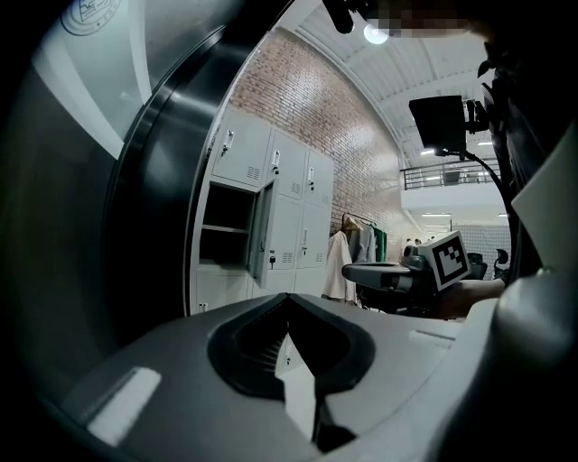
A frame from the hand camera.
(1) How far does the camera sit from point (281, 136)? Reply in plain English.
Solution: The photo places point (281, 136) at a depth of 78.4 cm.
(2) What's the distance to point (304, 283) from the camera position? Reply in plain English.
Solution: The z-distance from the camera to point (304, 283) is 91.7 cm.
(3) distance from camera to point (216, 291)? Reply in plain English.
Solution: The estimated depth of point (216, 291) from the camera is 59.6 cm.
